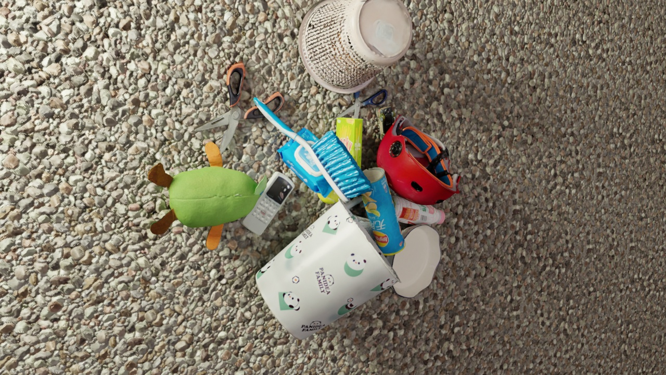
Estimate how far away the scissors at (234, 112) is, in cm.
104.6
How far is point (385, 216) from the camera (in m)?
1.105
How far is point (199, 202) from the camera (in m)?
0.951
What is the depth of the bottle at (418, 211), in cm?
129.1
